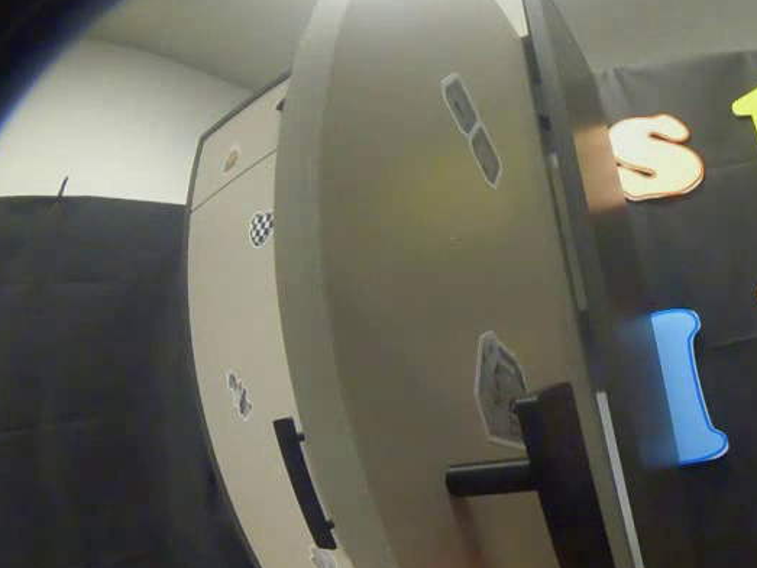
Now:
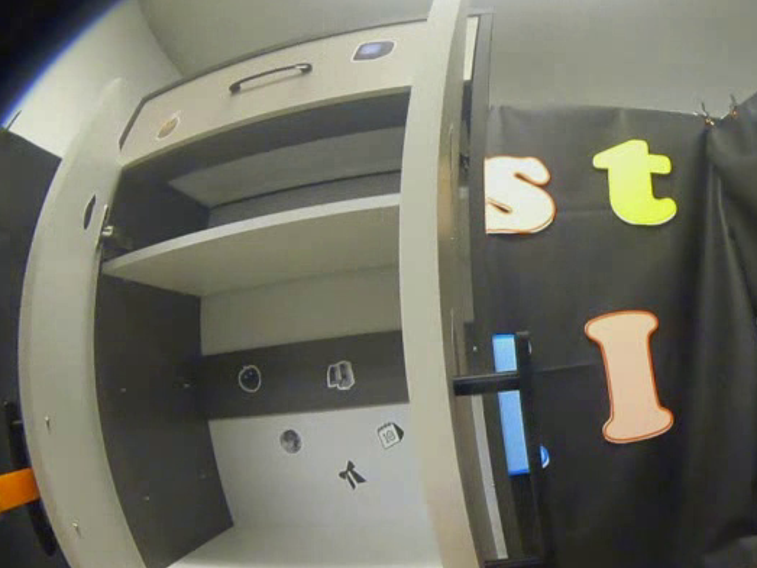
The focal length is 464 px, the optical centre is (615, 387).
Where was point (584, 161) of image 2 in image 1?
[722, 111]
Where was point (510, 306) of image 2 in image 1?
[672, 276]
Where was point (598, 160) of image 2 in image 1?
[738, 107]
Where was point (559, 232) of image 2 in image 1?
[713, 190]
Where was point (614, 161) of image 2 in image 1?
[755, 106]
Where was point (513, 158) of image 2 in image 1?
[643, 118]
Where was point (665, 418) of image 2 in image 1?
out of view
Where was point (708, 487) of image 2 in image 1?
out of view
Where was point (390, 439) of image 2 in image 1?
hidden
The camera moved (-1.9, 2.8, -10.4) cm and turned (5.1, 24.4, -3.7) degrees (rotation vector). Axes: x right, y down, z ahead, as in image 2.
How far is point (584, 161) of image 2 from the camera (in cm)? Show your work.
Same point in image 1: (722, 111)
Lens distortion: too large to triangulate
Depth by eye ≈ 97.4 cm
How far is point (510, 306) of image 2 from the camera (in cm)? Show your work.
Same point in image 1: (672, 276)
Lens distortion: too large to triangulate
Depth by eye ≈ 90.6 cm
